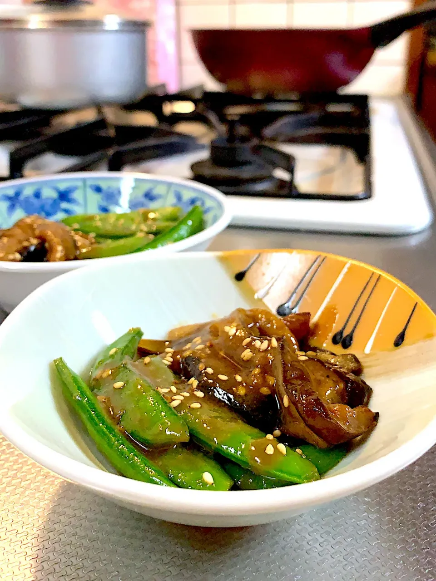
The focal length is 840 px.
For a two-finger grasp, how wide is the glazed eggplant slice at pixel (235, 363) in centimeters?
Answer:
About 3.5 cm
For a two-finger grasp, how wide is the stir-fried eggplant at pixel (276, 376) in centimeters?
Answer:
About 4.1 cm
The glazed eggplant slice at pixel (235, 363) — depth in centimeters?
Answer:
About 29.5 cm
